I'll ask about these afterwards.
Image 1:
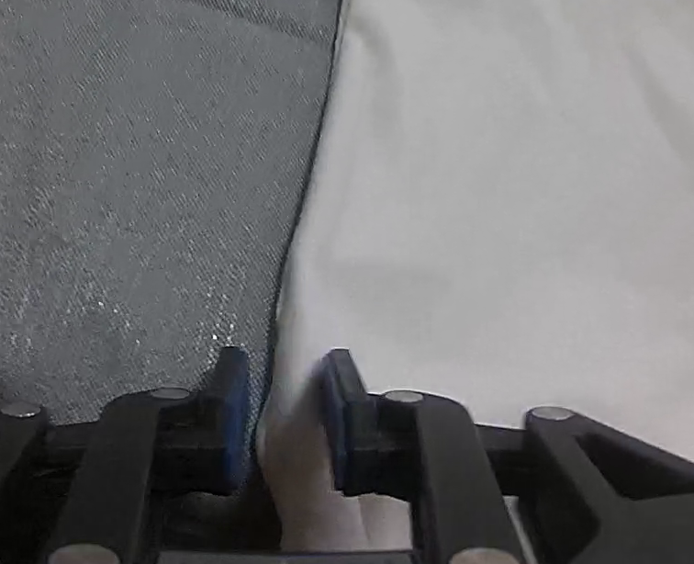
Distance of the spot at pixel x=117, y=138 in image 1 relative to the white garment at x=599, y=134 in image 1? 7.3 inches
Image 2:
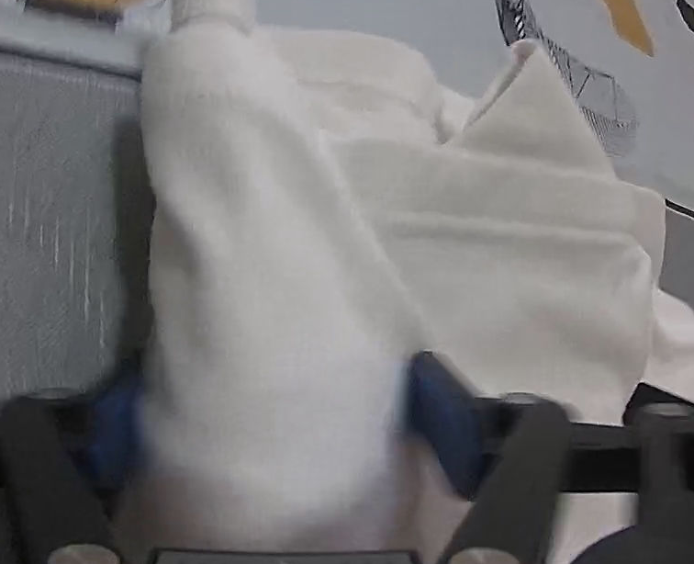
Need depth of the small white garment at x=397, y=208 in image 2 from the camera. 6.8 inches
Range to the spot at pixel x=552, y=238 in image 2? 7.5 inches
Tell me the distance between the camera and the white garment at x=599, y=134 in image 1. 10.3 inches
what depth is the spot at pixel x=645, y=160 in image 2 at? 14.8 inches
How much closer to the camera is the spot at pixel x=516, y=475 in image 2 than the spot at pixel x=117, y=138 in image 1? 4.2 inches
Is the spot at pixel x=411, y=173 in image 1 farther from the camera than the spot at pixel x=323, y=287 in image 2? Yes
